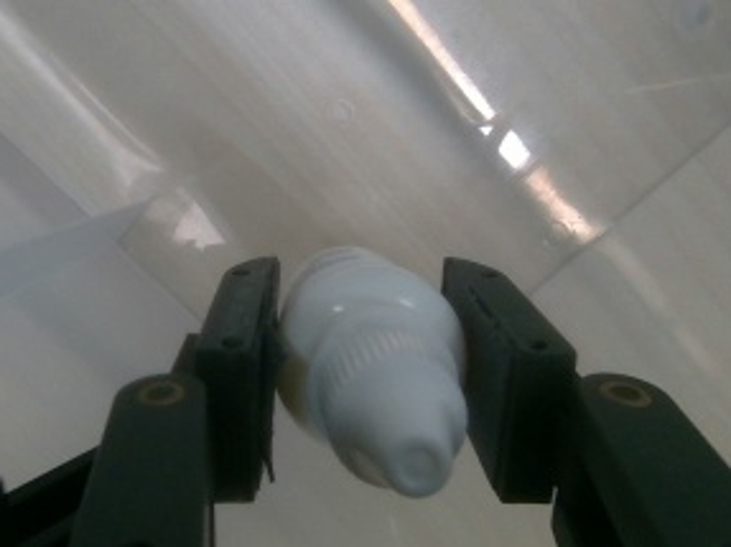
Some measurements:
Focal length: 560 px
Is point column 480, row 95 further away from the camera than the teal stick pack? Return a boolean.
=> The camera can't see the teal stick pack from here.
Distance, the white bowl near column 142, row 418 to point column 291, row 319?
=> I'd need a view that shows the white bowl, and this one doesn't.
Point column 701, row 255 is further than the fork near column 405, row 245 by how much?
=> There isn't a fork in this view.
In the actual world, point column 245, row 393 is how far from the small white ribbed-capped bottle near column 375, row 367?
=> I get 18 mm.
